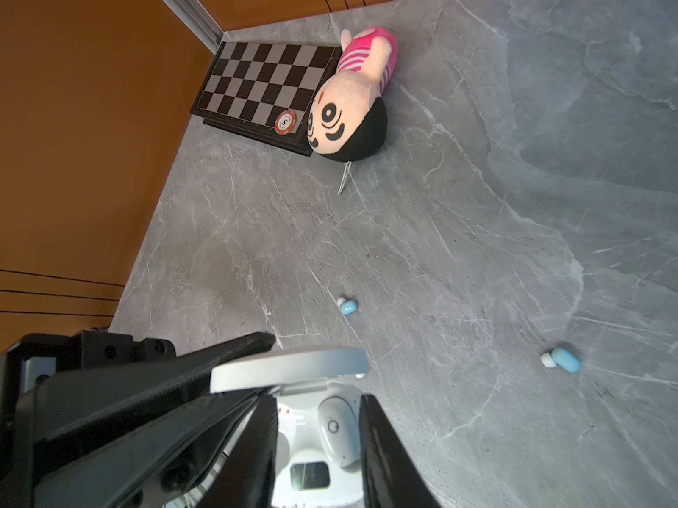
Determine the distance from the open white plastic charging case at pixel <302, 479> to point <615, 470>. 0.296 m
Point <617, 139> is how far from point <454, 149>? 0.148 m
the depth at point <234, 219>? 0.502 m
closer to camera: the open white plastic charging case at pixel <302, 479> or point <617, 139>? the open white plastic charging case at pixel <302, 479>
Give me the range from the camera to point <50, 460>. 0.091 m
